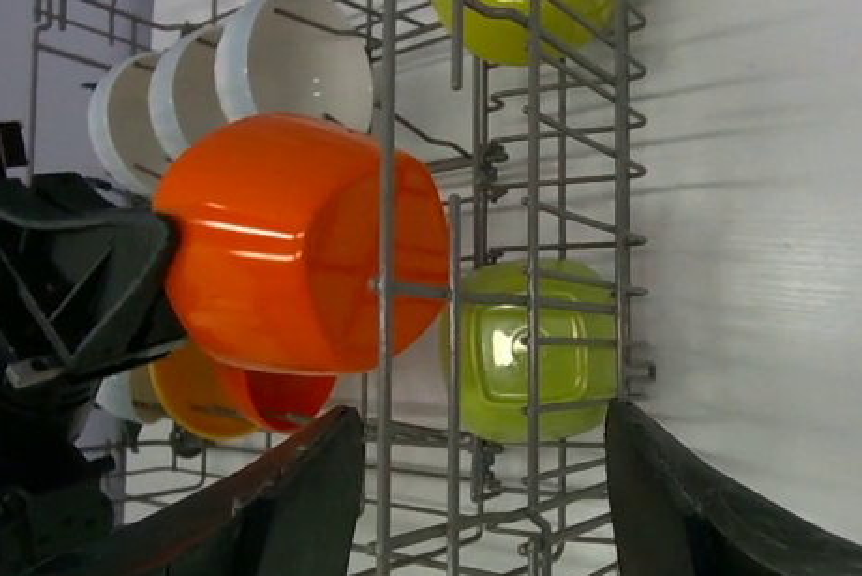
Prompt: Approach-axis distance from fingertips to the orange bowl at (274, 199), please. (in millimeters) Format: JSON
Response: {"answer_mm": 136}

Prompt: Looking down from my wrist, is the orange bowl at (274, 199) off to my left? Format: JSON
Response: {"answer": true}

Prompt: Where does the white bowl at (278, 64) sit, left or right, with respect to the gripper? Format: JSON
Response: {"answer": "left"}

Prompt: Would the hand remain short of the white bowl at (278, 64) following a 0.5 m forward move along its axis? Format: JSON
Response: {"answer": false}

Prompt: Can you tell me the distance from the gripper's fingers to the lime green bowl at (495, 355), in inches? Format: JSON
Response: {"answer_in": 8.8}

